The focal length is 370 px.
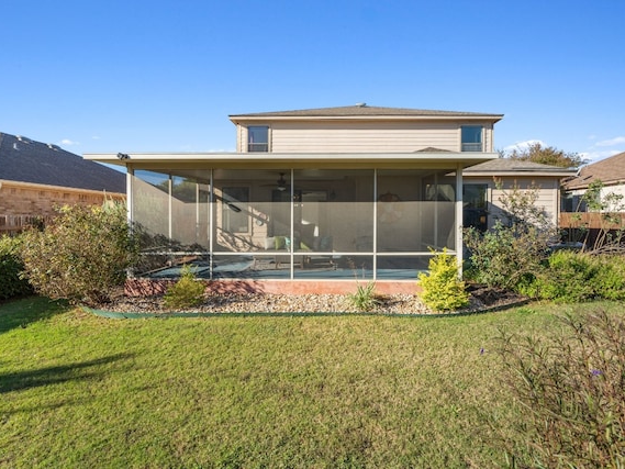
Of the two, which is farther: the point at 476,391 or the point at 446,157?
the point at 446,157

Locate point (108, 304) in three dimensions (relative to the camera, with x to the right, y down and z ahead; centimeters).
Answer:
(-391, 135, 715)

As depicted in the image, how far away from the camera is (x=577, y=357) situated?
7.13 ft

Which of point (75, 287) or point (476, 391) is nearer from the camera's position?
point (476, 391)

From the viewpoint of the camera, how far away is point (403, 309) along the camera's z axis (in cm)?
669

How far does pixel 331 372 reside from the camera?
14.2 ft

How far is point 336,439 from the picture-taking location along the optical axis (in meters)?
3.11

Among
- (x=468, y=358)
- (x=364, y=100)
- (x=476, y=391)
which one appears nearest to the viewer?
(x=476, y=391)

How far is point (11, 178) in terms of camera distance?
42.1 ft

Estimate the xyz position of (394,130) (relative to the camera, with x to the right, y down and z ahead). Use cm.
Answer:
(327, -413, 1447)

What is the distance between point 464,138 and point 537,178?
3.11 meters

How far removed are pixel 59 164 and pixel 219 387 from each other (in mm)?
17637

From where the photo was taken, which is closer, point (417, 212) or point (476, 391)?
point (476, 391)

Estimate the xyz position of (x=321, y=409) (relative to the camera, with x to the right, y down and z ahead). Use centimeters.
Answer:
(9, 170, 357)

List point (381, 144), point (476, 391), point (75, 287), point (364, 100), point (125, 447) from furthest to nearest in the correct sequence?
point (364, 100) → point (381, 144) → point (75, 287) → point (476, 391) → point (125, 447)

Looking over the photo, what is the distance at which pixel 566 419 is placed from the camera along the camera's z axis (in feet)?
5.16

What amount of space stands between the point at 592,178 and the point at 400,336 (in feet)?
58.8

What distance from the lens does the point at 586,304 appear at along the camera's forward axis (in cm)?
684

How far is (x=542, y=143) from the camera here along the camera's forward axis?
1304 inches

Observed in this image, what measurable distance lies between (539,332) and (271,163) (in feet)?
17.9

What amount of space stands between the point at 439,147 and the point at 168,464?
1396 centimetres

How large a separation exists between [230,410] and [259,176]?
5.04 metres

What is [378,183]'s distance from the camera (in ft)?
24.8
